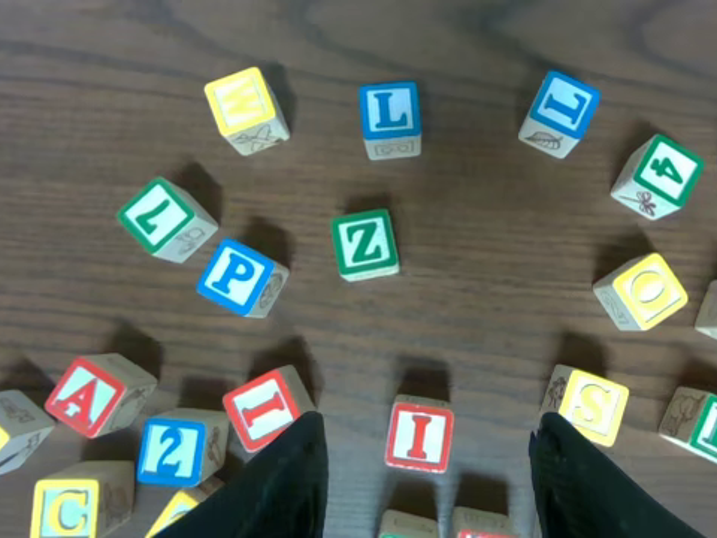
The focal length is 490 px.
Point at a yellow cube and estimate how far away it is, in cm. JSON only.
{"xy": [640, 292], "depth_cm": 24.2}
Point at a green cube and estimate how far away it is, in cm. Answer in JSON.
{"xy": [365, 244], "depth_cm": 24.2}
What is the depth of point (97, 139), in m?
0.276
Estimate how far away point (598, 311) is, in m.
0.270
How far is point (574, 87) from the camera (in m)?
0.254
